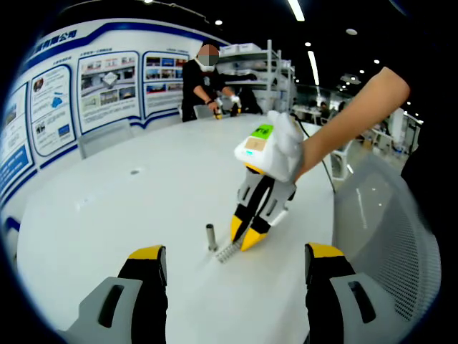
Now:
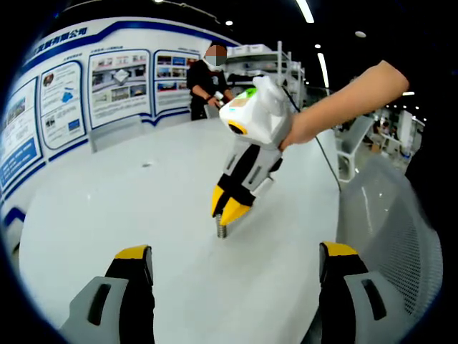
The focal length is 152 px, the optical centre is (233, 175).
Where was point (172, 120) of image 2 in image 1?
[161, 122]
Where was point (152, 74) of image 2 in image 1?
[141, 76]
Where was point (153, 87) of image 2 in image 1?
[142, 89]
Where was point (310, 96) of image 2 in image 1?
[301, 94]
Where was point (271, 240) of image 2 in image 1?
[264, 250]
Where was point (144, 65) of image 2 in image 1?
[133, 67]
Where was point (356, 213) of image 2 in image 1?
[351, 217]
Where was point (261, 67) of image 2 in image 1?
[251, 66]
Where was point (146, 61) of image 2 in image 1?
[135, 63]
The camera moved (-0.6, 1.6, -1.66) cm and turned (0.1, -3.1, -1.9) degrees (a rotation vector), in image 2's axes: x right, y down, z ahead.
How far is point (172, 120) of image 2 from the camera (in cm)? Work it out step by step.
Same point in image 1: (161, 122)
Lens distortion: too large to triangulate
Depth ≈ 230.4 cm
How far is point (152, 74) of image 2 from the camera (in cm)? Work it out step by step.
Same point in image 1: (141, 76)
Lens distortion: too large to triangulate
Depth ≈ 164.9 cm
